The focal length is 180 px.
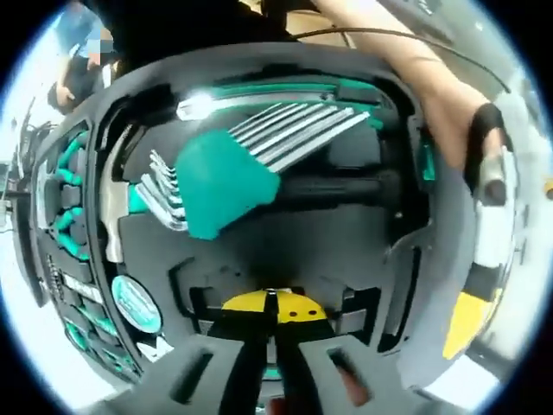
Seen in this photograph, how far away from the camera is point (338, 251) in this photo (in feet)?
0.333

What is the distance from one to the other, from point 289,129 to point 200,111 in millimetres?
59

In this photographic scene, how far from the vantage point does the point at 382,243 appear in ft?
0.333

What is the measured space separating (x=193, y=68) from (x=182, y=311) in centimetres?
17.5

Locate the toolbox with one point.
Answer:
[432, 285]

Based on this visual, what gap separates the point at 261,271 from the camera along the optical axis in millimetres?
101

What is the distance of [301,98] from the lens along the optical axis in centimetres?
9.8

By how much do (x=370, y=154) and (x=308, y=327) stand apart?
103mm

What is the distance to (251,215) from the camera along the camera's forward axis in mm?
100

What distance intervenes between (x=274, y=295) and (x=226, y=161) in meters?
0.078

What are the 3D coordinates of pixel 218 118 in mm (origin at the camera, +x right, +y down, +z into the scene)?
(-35, -54, 98)

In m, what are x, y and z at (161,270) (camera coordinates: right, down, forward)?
(-0.076, 0.043, 0.100)

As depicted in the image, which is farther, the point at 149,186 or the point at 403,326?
the point at 403,326

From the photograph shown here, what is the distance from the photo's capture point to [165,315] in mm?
99

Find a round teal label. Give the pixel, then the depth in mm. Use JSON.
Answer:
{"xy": [136, 303], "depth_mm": 97}

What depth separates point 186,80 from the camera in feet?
0.320

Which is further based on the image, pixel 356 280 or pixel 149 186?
pixel 356 280

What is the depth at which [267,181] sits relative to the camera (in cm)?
8.8
